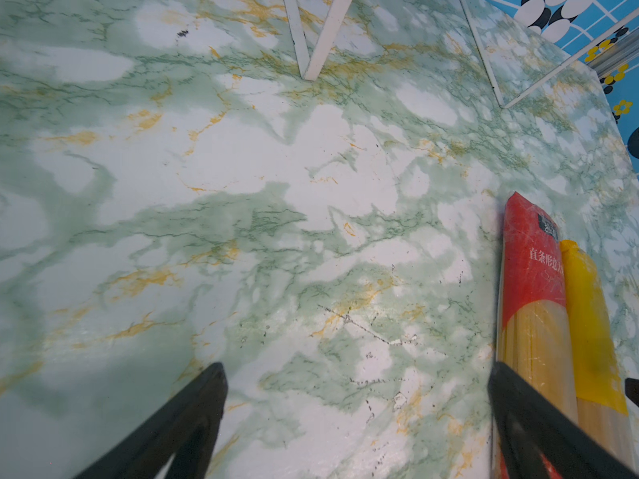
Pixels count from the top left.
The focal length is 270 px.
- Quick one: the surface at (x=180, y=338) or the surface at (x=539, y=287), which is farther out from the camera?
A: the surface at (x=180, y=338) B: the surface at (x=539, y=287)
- B
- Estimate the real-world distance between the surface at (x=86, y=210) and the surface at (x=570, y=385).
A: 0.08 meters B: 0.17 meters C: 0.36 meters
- C
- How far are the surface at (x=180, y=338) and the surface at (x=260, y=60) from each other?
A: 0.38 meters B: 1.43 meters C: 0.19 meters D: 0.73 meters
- C
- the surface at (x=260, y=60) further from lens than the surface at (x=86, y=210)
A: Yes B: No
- A
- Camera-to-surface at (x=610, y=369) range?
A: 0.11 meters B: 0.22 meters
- B
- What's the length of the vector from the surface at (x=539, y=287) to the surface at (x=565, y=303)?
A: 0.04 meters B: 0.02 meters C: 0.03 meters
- A
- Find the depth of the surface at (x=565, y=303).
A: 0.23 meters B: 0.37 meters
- A
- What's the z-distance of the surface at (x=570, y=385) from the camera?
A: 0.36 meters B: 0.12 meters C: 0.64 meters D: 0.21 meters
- D
